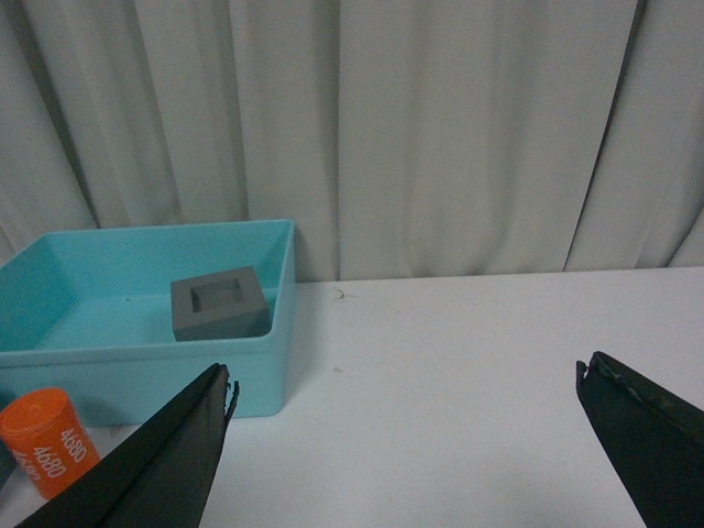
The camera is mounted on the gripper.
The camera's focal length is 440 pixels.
- Estimate how far from the lens the pale curtain at (463, 131) is.
- 0.511 m
- Please identify which of pixel (661, 41) and pixel (651, 168) is nearest the camera.
- Pixel (661, 41)
- Give the depth of pixel (455, 80) relative to the camera.
- 0.479 m
